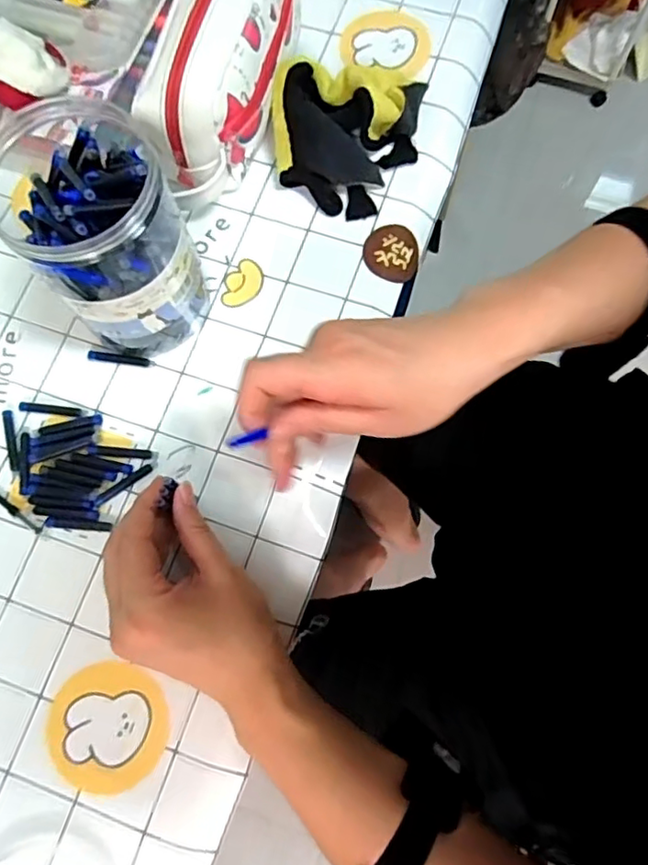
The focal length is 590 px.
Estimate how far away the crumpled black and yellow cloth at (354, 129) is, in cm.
47.5
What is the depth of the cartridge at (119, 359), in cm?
45.1
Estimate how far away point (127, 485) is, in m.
0.421
